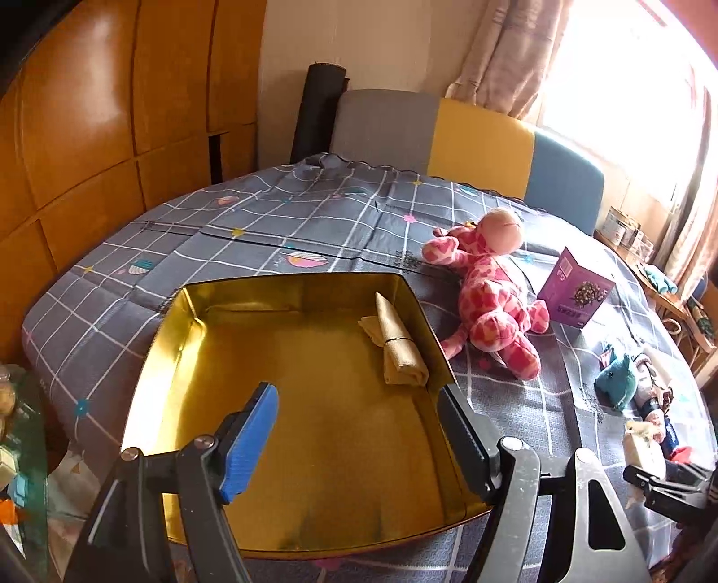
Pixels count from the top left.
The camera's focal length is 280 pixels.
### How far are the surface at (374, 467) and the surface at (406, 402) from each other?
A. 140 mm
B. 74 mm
B. 74 mm

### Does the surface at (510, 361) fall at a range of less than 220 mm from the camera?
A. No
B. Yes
A. No

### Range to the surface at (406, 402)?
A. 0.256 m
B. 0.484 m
A. 0.256 m

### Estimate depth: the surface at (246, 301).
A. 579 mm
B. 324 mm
B. 324 mm

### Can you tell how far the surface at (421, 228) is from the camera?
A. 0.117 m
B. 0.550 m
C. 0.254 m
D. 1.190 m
B. 0.550 m

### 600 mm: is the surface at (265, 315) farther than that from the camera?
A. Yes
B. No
B. No

